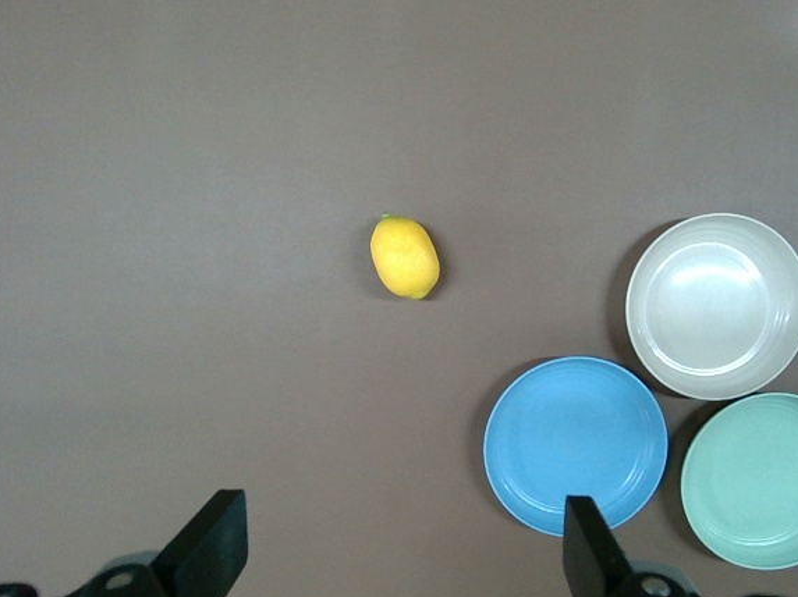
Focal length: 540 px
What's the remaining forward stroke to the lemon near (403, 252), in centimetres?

37 centimetres

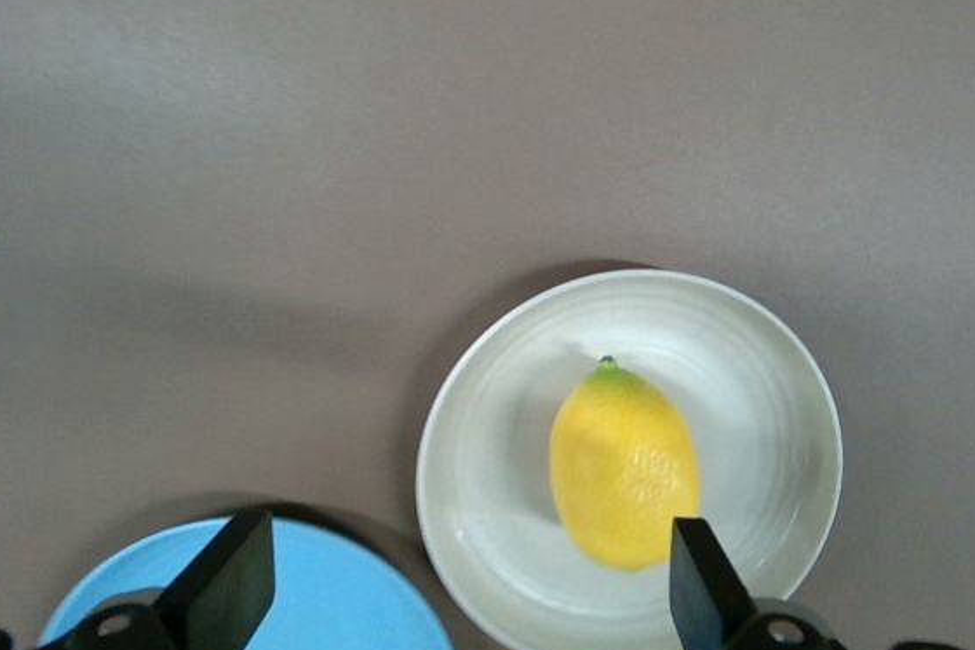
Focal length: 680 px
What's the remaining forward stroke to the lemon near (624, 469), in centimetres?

11 centimetres

